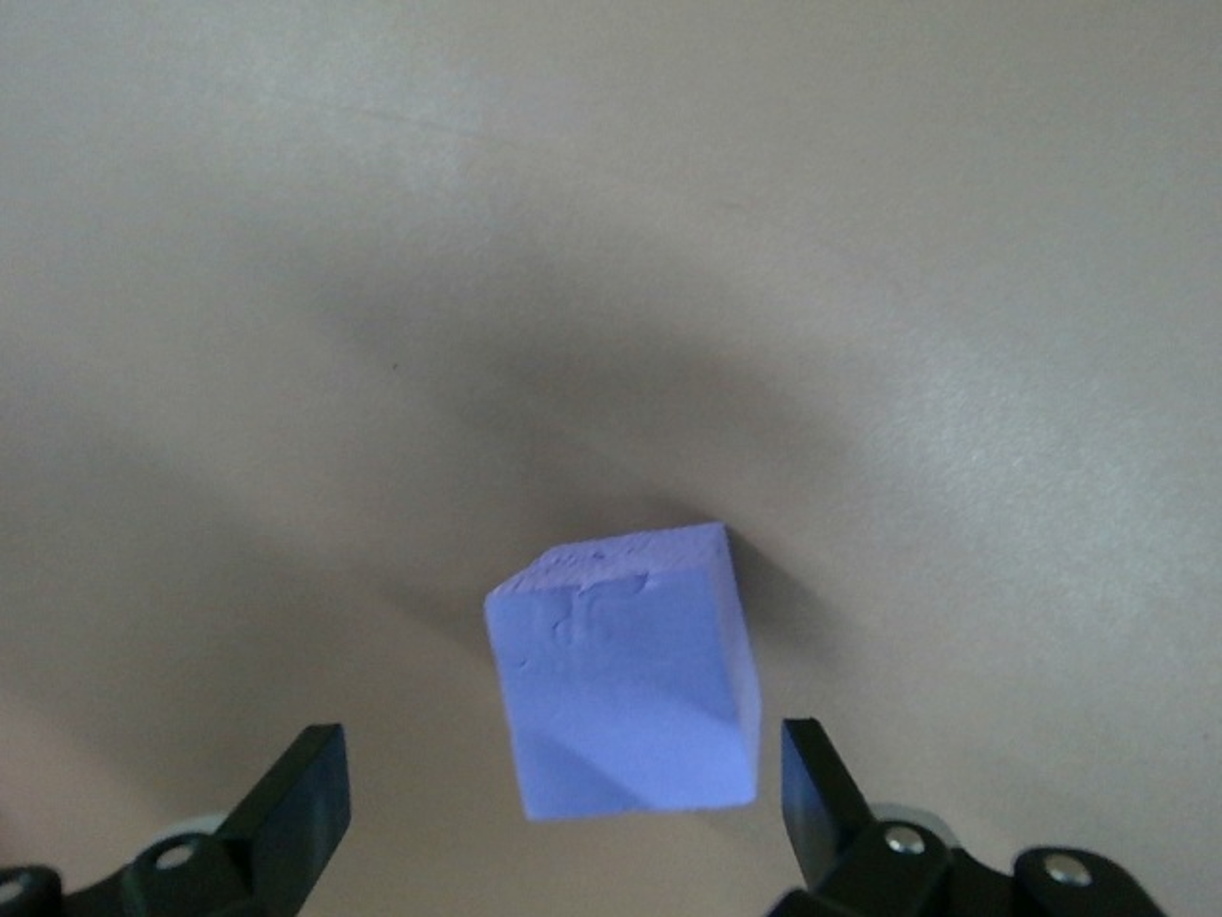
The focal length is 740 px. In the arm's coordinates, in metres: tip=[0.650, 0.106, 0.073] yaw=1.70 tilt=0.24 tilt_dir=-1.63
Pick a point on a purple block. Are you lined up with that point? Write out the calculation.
Purple block: pixel (619, 671)
Spot straight below the gripper: (583, 706)
Offset right in the image ≈ 0.009 m
Offset up in the image ≈ 0.009 m
Image right, in the arm's axes = (cos(yaw), sin(yaw)) = (cos(1.70), sin(1.70)) = (-0.129, 0.992)
Image up, in the arm's axes = (-sin(yaw), cos(yaw)) = (-0.992, -0.129)
Move = offset right × image right + offset up × image up = 0.009 × (-0.129, 0.992) + 0.009 × (-0.992, -0.129) = (-0.010, 0.008) m
New position = tip + move = (0.650, 0.106) + (-0.010, 0.008) = (0.640, 0.114) m
Distance to move = √((-0.010)² + 0.008²) = 0.013 m
Lined up (within 0.02 m)? 0.013 < 0.02, so yes
